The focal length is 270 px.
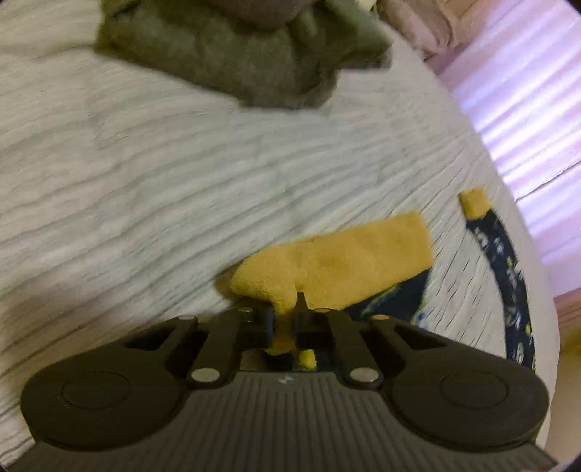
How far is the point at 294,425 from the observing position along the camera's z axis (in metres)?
0.046

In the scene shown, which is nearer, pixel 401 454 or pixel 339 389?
pixel 401 454

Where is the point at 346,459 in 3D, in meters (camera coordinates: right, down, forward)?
(0.011, 0.040, 0.036)

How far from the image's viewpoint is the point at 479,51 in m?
0.895

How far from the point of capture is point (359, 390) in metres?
0.056

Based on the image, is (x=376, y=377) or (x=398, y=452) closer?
(x=398, y=452)

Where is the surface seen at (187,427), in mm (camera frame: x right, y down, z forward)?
(-20, 39, 43)

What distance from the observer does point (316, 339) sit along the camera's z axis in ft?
0.318

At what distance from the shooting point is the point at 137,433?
0.037 meters

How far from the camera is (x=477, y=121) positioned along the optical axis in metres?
1.122

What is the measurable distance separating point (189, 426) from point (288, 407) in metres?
0.022

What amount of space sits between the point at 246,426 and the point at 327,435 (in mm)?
16

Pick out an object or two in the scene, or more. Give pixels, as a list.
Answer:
- white bedspread (145,181)

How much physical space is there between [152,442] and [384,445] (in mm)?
45

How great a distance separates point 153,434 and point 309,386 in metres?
0.038

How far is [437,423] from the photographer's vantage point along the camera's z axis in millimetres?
40

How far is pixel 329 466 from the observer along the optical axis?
0.035 metres
